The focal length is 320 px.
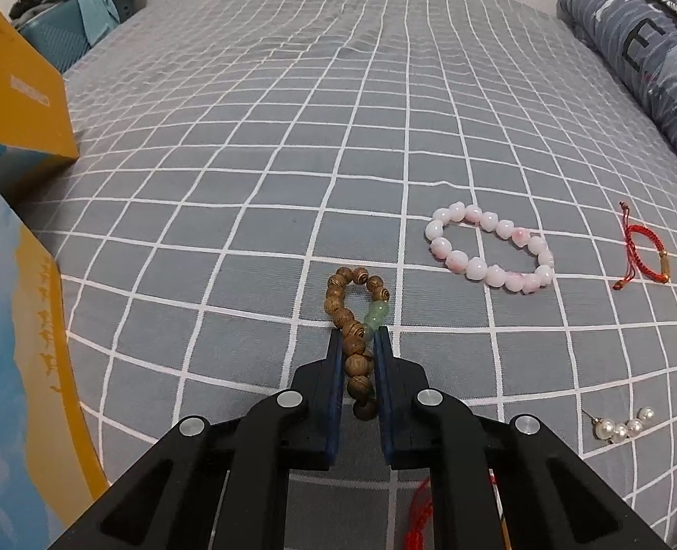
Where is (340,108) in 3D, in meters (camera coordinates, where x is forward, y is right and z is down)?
(0.272, 0.000, -0.159)

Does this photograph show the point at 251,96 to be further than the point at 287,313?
Yes

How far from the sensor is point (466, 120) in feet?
0.879

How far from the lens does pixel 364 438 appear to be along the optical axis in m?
0.122

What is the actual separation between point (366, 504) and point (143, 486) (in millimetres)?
96

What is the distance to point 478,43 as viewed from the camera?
0.438 metres

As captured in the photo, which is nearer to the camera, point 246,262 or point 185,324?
point 185,324

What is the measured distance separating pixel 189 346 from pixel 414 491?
0.125 meters

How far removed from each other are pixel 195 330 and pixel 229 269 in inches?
1.56

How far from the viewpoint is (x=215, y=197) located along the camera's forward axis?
0.664ft

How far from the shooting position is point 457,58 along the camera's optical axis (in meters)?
0.384

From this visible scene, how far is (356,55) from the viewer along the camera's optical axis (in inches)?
14.30

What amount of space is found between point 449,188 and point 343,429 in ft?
0.556

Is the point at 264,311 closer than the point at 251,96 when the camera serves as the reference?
Yes

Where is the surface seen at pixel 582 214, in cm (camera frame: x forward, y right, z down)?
(19.5, 19.5, -4.7)

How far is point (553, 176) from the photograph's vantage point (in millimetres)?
222

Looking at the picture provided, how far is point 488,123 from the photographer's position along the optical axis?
0.267 m

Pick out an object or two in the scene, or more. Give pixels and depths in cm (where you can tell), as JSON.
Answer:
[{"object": "grey checked bedspread", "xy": [258, 143], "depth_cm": 23.8}, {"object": "wooden bead bracelet", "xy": [355, 333]}, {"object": "blue-and-yellow box", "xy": [0, 363]}]
